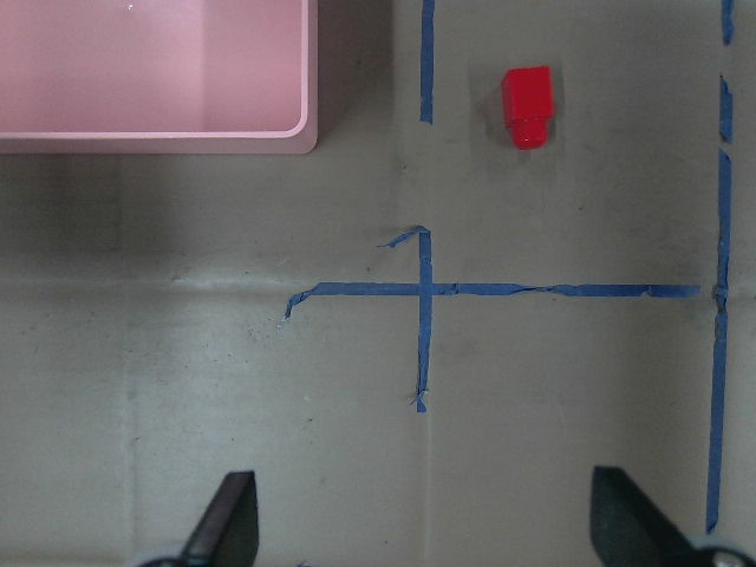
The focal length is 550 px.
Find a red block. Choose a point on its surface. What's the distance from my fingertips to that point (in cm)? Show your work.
Where the fingertips would meet: at (422, 485), depth ≈ 16.0 cm
Red block: at (526, 88), depth ≈ 40.8 cm
Forward = object depth − fingertip depth = 40.8 − 16.0 = 24.8 cm
Right of the fingertips ≈ 9.5 cm
Down from the fingertips ≈ -20.4 cm
Straight-line distance = √(forward² + right² + down²) = √(24.8² + 9.5² + (-20.4)²) = 33.5 cm
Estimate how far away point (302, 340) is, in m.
0.453
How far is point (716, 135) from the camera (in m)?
0.436
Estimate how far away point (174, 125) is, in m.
0.447
